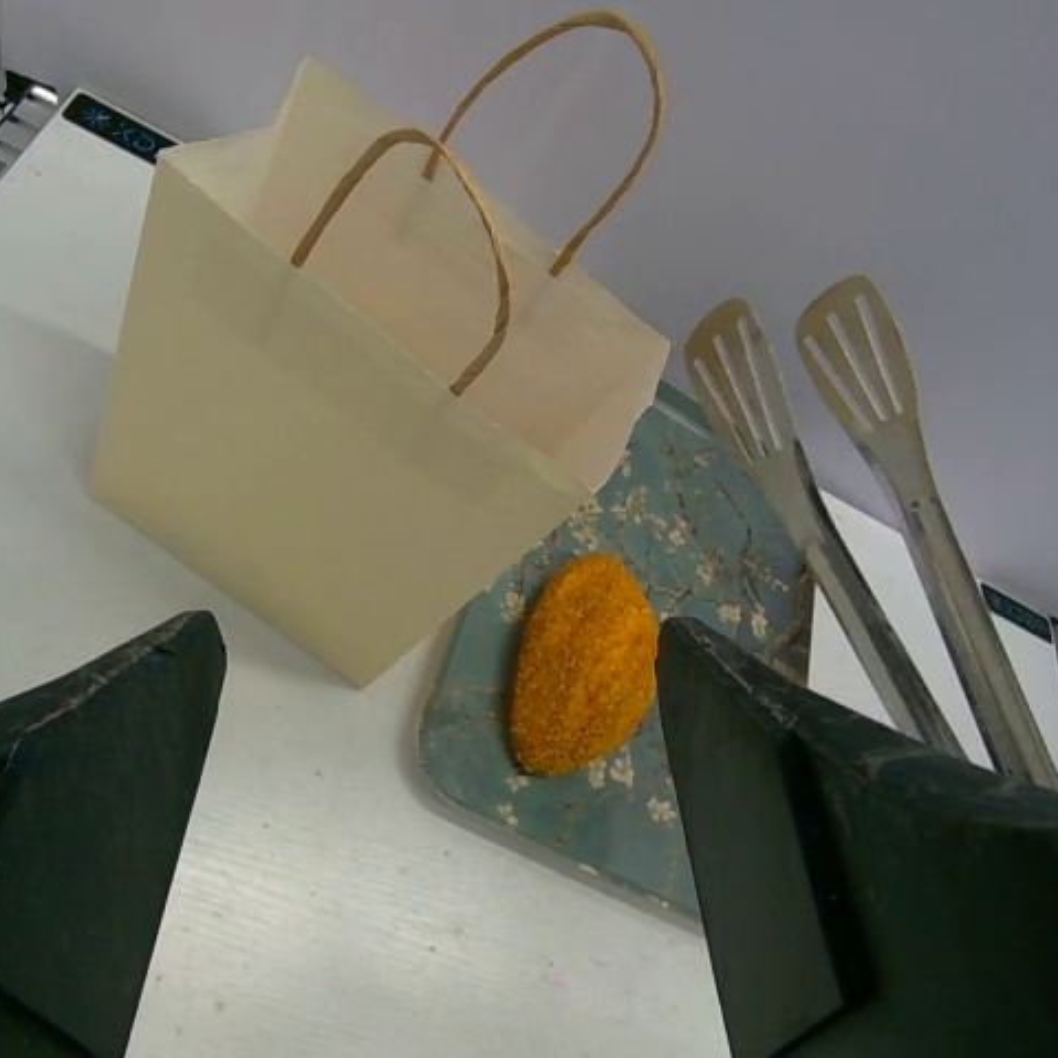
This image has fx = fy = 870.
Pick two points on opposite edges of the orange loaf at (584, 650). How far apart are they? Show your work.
Physical span ≈ 15.0 cm
Endpoints: (578, 768), (589, 559)
Apparent span = √((589 - 578)² + (768 - 559)²) = 209 px
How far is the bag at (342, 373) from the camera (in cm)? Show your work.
Physical span ≈ 20.5 cm
Endpoints: (143, 231), (553, 525)
Apparent span = √((553 - 143)² + (525 - 231)²) = 505 px
Depth = focal length · physical span / apparent span = 870 · 20.5 / 505 = 35.3 cm
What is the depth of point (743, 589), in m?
0.745
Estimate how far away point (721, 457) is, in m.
0.807
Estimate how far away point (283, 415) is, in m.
0.389
